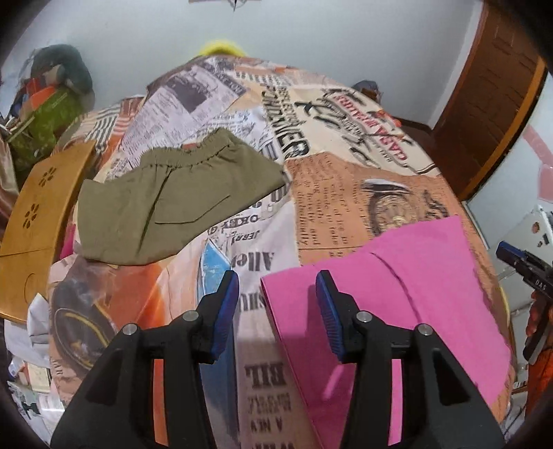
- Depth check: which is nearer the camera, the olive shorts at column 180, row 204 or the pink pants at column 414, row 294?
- the pink pants
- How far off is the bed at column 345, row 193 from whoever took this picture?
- around 246 millimetres
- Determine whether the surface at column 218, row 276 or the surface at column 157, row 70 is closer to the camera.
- the surface at column 218, row 276
